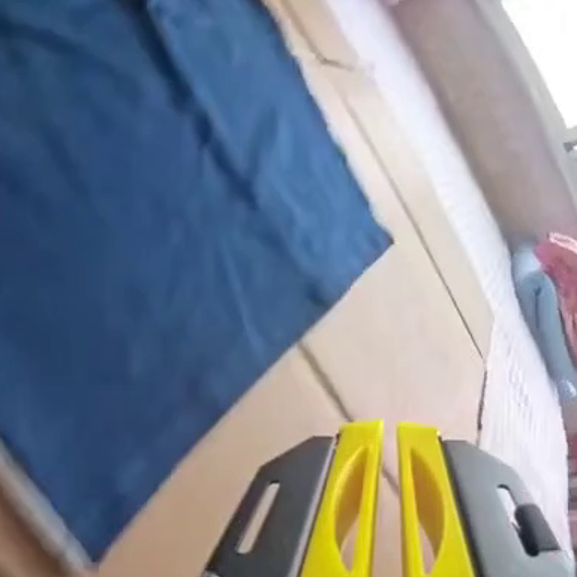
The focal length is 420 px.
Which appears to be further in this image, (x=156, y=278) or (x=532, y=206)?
(x=532, y=206)

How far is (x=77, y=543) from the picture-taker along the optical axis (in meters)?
0.20

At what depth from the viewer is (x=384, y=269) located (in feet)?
2.25

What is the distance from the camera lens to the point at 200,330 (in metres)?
0.34

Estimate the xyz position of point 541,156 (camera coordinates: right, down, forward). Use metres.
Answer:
(1.529, -0.953, 2.397)

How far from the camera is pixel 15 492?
195 mm

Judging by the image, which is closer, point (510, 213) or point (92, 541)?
point (92, 541)

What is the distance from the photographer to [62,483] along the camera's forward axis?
21.5cm

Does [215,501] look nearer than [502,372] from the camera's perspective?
Yes

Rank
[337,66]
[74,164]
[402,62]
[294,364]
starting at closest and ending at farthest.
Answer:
[74,164] → [294,364] → [337,66] → [402,62]

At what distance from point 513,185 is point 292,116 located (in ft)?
7.79

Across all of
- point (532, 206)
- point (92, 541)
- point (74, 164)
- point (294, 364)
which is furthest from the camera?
point (532, 206)

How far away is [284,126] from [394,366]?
37.3cm

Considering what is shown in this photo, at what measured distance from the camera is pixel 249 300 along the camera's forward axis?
15.65 inches

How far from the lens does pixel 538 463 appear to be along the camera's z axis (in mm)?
1150

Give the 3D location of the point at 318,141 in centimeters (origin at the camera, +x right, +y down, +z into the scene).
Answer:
(3.8, -22.7, 65.4)

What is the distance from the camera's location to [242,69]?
1.880ft

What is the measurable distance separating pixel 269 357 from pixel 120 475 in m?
0.18

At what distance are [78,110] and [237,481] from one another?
1.131 ft

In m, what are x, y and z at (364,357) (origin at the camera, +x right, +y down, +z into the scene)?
(0.097, 0.086, 0.527)

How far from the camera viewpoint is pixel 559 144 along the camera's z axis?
234.4cm

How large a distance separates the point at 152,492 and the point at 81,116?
312 mm

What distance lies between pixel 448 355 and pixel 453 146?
1.72m
